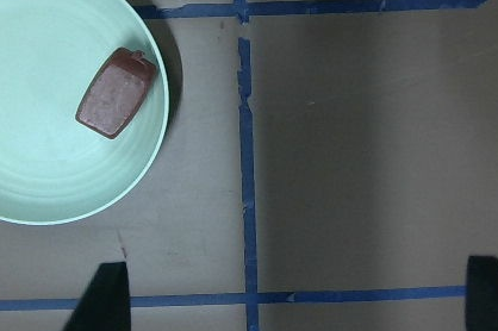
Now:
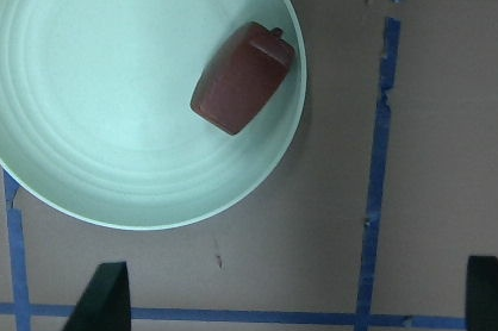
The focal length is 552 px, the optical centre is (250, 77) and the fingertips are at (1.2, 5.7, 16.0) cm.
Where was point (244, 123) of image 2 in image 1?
[119, 128]
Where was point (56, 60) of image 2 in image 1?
out of view
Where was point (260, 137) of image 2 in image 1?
[143, 142]
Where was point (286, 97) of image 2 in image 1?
[158, 106]
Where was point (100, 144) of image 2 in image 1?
[14, 157]
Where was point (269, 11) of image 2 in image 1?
[137, 39]
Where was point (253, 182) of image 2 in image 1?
[136, 178]
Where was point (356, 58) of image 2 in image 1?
[219, 73]
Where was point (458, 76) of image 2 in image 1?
[303, 81]
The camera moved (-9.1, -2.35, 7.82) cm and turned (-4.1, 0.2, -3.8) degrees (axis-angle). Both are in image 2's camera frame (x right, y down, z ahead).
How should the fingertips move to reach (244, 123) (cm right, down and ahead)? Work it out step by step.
In image 1: (119, 128)
Lens distortion: small
With the camera's turn undone = (119, 128) rotated by (4.1, -0.2, 3.8) degrees = (116, 80)
Shift in x = 116 - 244 = -128 px
Pixels from centre = 116 - 250 = -134 px
Depth = (focal length × move right - pixels from centre × move ahead) / shift = (552 × (-9.1) - (-134) × 7.82) / (-128) = (-5023.2 - (-1047.88)) / (-128) = -3975.32 / (-128) = 31.1 cm
Right of the camera = (x - centre x) × depth / focal length = (244 - 250) × 31.1 / 552 = -0.3 cm
Down from the camera = (y - centre y) × depth / focal length = (123 - 77) × 31.1 / 552 = 2.6 cm
Offset = (right, down, depth) - fingertips = (-0.3, 2.6, 31.1) - (1.2, 5.7, 16.0) = (-1.5, -3.1, 15.1) cm
Between the fingers? no
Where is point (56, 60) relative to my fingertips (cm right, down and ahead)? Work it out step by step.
In image 1: out of view, so can't triangulate
Depth ≈ 33.9 cm
Right of the camera = (x - centre x) × depth / focal length = (56 - 250) × 33.9 / 552 = -11.9 cm
Down from the camera = (y - centre y) × depth / focal length = (60 - 77) × 33.9 / 552 = -1.0 cm
Offset = (right, down, depth) - fingertips = (-11.9, -1.0, 33.9) - (1.2, 5.7, 16.0) = (-13.1, -6.7, 17.9) cm
Between the fingers? no
